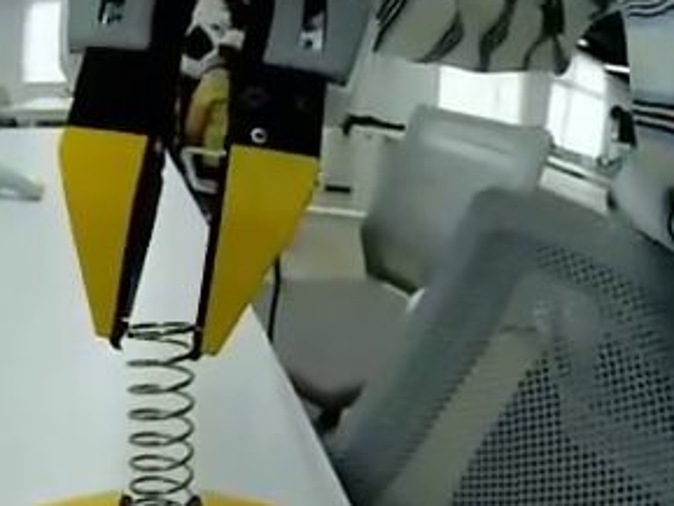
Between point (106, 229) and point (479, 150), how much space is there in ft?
4.11

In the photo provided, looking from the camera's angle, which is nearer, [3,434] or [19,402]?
[3,434]

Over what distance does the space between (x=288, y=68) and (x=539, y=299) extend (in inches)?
7.01

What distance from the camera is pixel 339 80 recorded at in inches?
4.55

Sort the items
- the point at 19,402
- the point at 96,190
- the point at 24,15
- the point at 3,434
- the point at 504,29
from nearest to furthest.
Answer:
the point at 96,190 → the point at 3,434 → the point at 19,402 → the point at 504,29 → the point at 24,15

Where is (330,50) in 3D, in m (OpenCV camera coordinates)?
(0.001, -0.049, 0.115)

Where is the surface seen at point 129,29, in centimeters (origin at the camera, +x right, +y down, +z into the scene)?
(-4.7, -5.5, 10.3)

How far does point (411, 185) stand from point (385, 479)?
1.14 metres

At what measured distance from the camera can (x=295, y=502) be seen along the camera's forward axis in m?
0.22

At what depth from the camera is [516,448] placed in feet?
0.70

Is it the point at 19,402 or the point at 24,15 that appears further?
the point at 24,15

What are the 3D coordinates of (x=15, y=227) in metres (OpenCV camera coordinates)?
(-0.393, -0.035, 0.516)

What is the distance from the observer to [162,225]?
610mm

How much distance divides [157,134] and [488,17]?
23.5 centimetres

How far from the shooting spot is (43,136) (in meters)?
1.34

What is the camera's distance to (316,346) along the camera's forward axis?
100.5 cm

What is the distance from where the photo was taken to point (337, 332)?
1.08m

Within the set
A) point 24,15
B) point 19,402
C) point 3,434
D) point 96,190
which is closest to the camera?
point 96,190

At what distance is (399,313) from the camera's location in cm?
122.9

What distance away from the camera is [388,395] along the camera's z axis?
260 mm

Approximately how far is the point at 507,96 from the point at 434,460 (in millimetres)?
5027

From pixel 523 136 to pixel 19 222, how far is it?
3.682ft

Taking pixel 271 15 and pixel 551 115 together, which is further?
pixel 551 115
